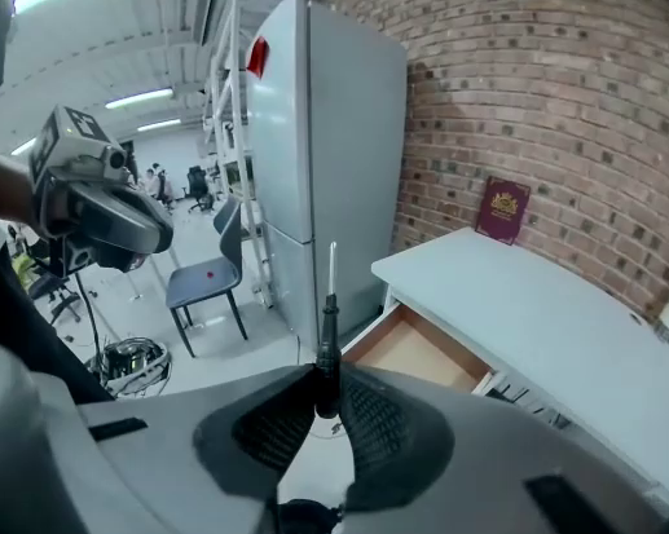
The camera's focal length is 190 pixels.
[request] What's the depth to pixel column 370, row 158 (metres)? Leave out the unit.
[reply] 0.704
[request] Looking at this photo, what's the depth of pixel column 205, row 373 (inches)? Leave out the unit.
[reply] 34.8
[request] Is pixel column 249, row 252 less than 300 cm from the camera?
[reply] yes
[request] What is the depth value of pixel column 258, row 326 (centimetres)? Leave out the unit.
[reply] 120.2
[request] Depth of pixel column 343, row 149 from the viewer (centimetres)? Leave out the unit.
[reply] 61.6
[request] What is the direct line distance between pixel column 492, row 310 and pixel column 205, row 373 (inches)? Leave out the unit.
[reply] 50.2
